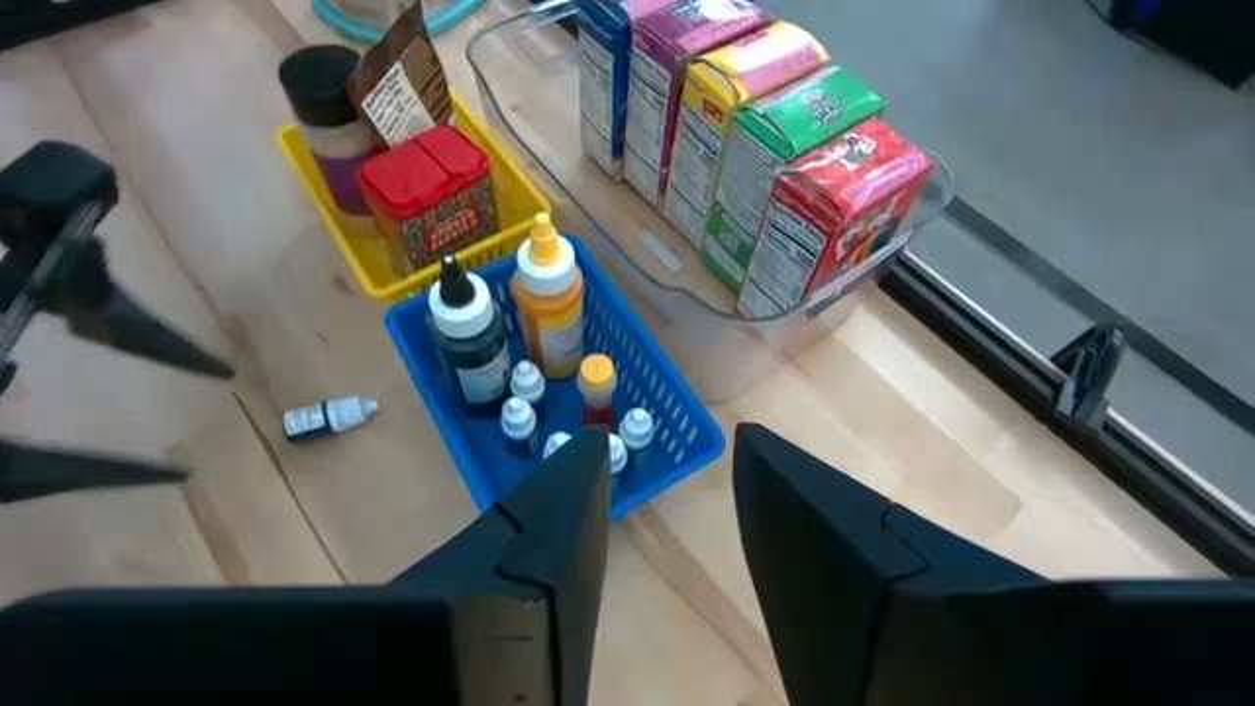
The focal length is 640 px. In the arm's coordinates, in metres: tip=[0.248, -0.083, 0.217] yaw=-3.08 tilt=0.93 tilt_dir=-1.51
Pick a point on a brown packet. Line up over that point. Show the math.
Brown packet: pixel (402, 89)
Spot straight below the gripper: (648, 650)
Offset right in the image ≈ -0.135 m
Offset up in the image ≈ 0.275 m
Image right, in the arm's axes = (cos(yaw), sin(yaw)) = (cos(-3.08), sin(-3.08)) = (-0.998, -0.062)
Image up, in the arm's axes = (-sin(yaw), cos(yaw)) = (0.062, -0.998)
Move = offset right × image right + offset up × image up = -0.135 × (-0.998, -0.062) + 0.275 × (0.062, -0.998) = (0.152, -0.266) m
Goal = tip + move = (0.248, -0.083) + (0.152, -0.266) = (0.400, -0.349) m
Length of the move = √(0.152² + (-0.266)²) = 0.306 m
Lined up before the move (within 0.02 m)? 0.306 ≥ 0.02, so no
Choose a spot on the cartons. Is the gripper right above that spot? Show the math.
Cartons: pixel (755, 138)
Spot straight below the gripper: (648, 650)
Offset right in the image ≈ 0.054 m
Offset up in the image ≈ 0.215 m
Image right, in the arm's axes = (cos(yaw), sin(yaw)) = (cos(-3.08), sin(-3.08)) = (-0.998, -0.062)
Image up, in the arm's axes = (-sin(yaw), cos(yaw)) = (0.062, -0.998)
Move = offset right × image right + offset up × image up = 0.054 × (-0.998, -0.062) + 0.215 × (0.062, -0.998) = (-0.041, -0.218) m
Goal = tip + move = (0.248, -0.083) + (-0.041, -0.218) = (0.207, -0.301) m
Length of the move = √((-0.041)² + (-0.218)²) = 0.222 m
Lined up (within 0.02 m)? 0.222 ≥ 0.02, so no
